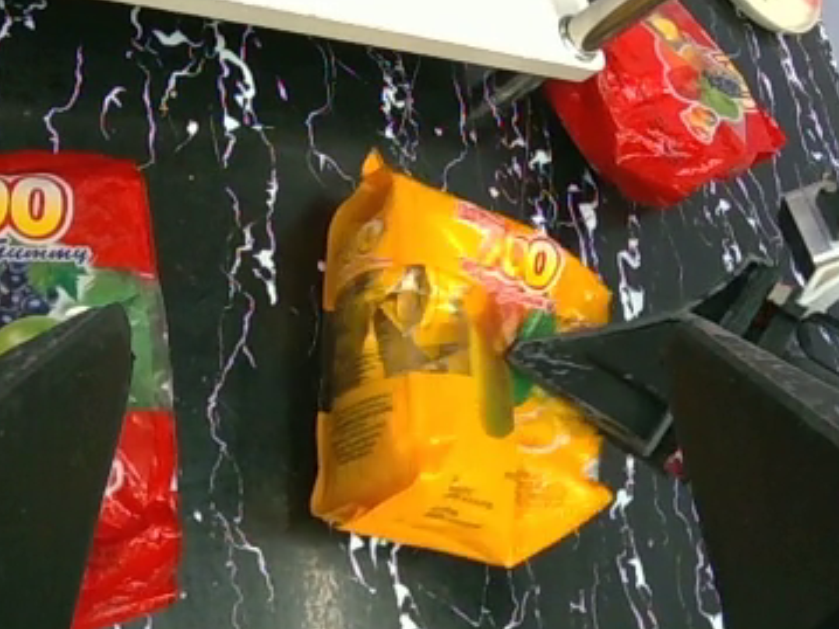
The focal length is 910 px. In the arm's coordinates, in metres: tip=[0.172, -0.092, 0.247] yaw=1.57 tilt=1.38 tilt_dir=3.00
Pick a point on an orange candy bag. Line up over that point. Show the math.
Orange candy bag: at (449, 457)
Going straight down, the gripper lands at: (13, 518)
Gap right in the image ≈ 0.139 m
Gap up in the image ≈ 0.028 m
Image right, in the arm's axes = (cos(yaw), sin(yaw)) = (cos(1.57), sin(1.57)) = (0.001, 1.000)
Image up, in the arm's axes = (-sin(yaw), cos(yaw)) = (-1.000, 0.001)
Move = gap right * image right + gap up * image up = 0.139 * (0.001, 1.000) + 0.028 * (-1.000, 0.001) = (-0.028, 0.139) m
Goal = tip + move = (0.172, -0.092) + (-0.028, 0.139) = (0.144, 0.047) m
Length of the move = sqrt((-0.028)^2 + 0.139^2) = 0.142 m
Lined up already (within 0.02 m)? 0.142 >= 0.02, so no
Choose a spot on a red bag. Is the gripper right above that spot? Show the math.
Red bag: at (669, 122)
Going straight down, the gripper lands at: (13, 518)
Gap right in the image ≈ 0.319 m
Gap up in the image ≈ 0.255 m
Image right, in the arm's axes = (cos(yaw), sin(yaw)) = (cos(1.57), sin(1.57)) = (0.001, 1.000)
Image up, in the arm's axes = (-sin(yaw), cos(yaw)) = (-1.000, 0.001)
Move = gap right * image right + gap up * image up = 0.319 * (0.001, 1.000) + 0.255 * (-1.000, 0.001) = (-0.255, 0.319) m
Goal = tip + move = (0.172, -0.092) + (-0.255, 0.319) = (-0.083, 0.227) m
Length of the move = sqrt((-0.255)^2 + 0.319^2) = 0.408 m
Lined up (within 0.02 m)? 0.408 >= 0.02, so no
